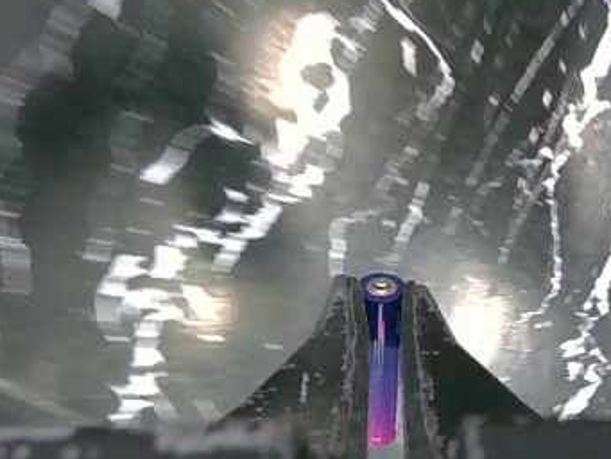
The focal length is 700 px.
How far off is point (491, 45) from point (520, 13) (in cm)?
1.5

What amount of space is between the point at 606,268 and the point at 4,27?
0.839ft

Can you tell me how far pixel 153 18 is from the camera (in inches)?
10.99

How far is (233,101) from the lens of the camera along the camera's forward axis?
10.90 inches

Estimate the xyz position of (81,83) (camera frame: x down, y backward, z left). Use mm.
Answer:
(-59, -295, 89)

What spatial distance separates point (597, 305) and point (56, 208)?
0.734ft

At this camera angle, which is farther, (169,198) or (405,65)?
(169,198)

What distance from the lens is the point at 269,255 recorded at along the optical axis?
287mm

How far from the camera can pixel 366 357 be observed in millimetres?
107

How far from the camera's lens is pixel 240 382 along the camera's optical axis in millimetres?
304

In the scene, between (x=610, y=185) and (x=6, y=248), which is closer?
(x=610, y=185)

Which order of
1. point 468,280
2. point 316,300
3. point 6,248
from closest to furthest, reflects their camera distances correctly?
1. point 468,280
2. point 316,300
3. point 6,248

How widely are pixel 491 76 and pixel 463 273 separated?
0.246 feet

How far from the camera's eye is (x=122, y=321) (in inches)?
12.36

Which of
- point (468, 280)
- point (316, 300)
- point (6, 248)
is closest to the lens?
point (468, 280)

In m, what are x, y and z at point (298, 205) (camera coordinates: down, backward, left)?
(-0.010, -0.278, 0.002)

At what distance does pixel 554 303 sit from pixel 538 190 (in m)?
0.04

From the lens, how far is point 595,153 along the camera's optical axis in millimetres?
240

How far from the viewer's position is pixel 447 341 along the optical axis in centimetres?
10.9

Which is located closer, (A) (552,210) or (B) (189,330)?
(A) (552,210)

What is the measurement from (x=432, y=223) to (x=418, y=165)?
2.3cm

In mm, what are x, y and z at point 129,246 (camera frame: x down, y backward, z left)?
(7, -305, 72)

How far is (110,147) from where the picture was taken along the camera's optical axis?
0.975ft
